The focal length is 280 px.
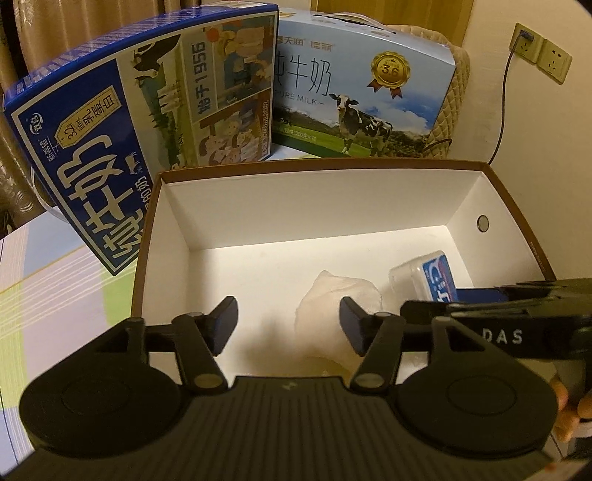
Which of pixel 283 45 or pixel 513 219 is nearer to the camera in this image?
pixel 513 219

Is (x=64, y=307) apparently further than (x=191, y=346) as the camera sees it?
Yes

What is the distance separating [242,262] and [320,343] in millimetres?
124

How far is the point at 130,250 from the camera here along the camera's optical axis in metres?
0.28

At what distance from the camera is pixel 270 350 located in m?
0.24

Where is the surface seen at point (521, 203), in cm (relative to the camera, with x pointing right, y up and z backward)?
(65.4, 8.8, -57.1)

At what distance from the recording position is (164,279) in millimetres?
199

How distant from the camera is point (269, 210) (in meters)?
0.27

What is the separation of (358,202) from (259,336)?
0.17 meters

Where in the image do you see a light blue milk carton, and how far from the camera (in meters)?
[362,96], 0.306 meters

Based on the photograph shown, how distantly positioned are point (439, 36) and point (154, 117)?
61.3 centimetres

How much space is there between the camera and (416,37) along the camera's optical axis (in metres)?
0.28

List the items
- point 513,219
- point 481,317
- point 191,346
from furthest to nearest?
point 513,219 > point 481,317 > point 191,346

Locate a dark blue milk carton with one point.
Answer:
(140,140)

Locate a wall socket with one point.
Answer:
(543, 56)

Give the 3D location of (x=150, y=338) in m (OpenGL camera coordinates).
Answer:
(-0.050, -0.037, -0.085)

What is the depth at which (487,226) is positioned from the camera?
262 mm

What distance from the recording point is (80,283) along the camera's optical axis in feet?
0.85

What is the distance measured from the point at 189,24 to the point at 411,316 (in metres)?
0.29

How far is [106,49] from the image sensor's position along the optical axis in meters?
0.13
